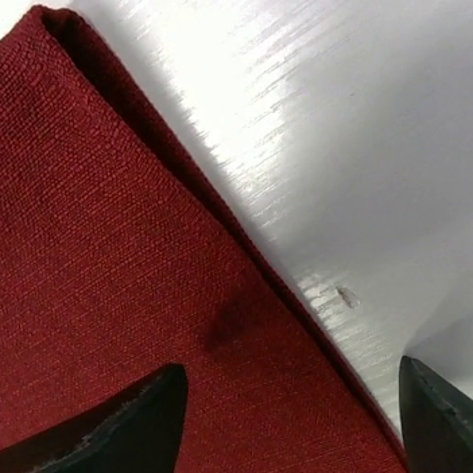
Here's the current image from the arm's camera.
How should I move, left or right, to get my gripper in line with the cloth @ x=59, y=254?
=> left
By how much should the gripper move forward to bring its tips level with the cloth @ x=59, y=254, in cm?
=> 3
